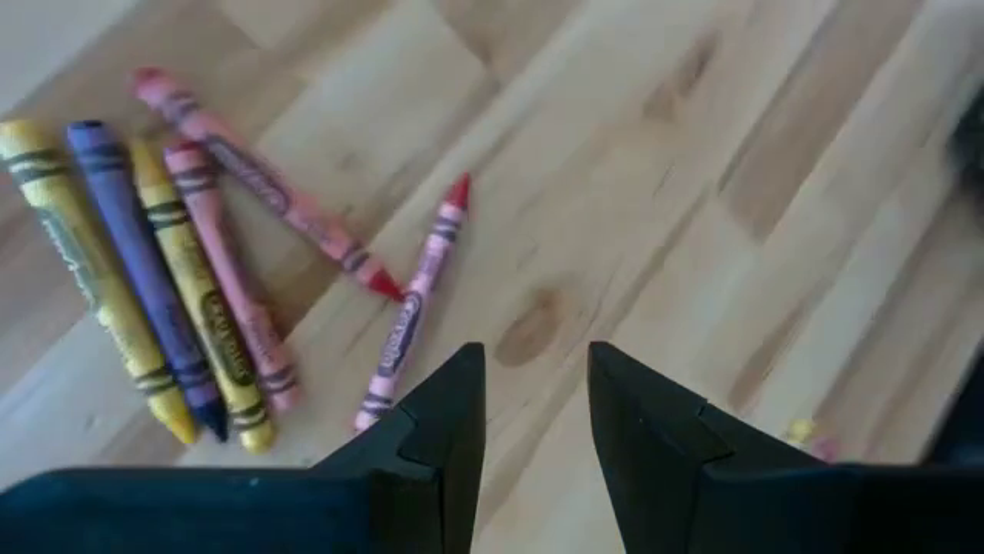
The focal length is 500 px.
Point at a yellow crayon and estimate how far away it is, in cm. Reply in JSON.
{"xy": [28, 151], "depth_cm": 12.4}
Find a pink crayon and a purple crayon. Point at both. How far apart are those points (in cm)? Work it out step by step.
Pink crayon: at (186, 160), depth ≈ 13.5 cm
Purple crayon: at (100, 154), depth ≈ 12.7 cm
Difference in the image plane ≈ 1.8 cm
Depth difference = 13.5 - 12.7 = 0.8 cm
Total distance = sqrt(difference in the image plane^2 + depth difference^2) = sqrt(1.8^2 + 0.8^2) = 2.0 cm
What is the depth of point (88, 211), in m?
0.130
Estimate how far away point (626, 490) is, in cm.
8.3
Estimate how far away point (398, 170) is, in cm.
16.2
